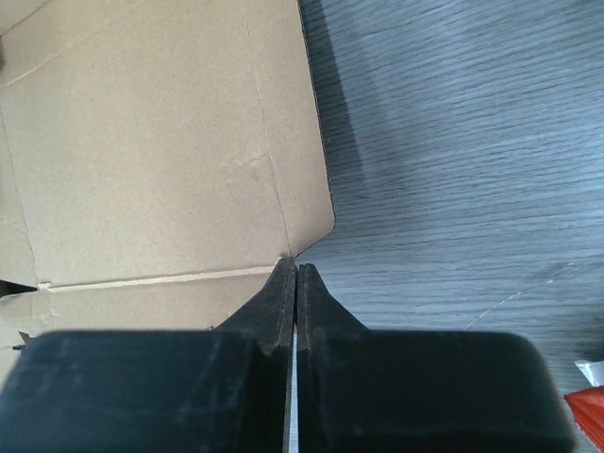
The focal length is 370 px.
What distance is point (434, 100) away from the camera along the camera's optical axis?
143 mm

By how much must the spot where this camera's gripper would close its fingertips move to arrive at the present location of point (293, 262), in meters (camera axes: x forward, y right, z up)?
(0.009, -0.002, 0.002)

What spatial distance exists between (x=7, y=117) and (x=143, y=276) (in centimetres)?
14.2

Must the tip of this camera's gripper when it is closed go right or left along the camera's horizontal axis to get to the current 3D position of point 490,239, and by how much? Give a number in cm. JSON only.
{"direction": "right", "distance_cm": 8.0}

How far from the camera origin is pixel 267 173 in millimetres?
169

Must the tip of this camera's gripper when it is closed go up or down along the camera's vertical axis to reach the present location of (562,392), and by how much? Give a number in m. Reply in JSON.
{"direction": "down", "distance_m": 0.054}

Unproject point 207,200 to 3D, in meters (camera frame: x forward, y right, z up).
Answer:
(0.187, -0.049, 0.013)

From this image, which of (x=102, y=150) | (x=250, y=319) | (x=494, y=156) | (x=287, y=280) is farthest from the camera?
(x=102, y=150)

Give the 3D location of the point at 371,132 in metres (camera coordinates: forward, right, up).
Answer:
(0.157, 0.029, 0.040)

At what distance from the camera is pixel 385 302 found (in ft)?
0.588

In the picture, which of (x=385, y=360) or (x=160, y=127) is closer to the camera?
(x=385, y=360)

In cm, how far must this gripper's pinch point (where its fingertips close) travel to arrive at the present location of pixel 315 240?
2.2

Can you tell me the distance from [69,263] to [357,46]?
0.224 m

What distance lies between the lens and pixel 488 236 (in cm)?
15.1

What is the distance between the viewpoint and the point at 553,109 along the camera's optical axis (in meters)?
0.129

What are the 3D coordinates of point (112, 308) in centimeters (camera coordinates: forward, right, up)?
(23.5, -12.2, -5.2)

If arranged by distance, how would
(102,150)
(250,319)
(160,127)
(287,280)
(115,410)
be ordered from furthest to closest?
(102,150) → (160,127) → (287,280) → (250,319) → (115,410)

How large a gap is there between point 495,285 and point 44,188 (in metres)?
0.268

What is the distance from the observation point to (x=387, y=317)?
7.16 inches

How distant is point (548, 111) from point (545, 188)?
28 millimetres

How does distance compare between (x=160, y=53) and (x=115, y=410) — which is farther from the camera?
(x=160, y=53)

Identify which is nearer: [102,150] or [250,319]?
[250,319]

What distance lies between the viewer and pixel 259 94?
0.533 ft

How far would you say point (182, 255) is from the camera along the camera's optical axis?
201 mm

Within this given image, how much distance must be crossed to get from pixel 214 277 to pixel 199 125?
0.255 ft

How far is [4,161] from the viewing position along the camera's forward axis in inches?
9.76

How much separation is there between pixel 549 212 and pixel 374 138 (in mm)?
74
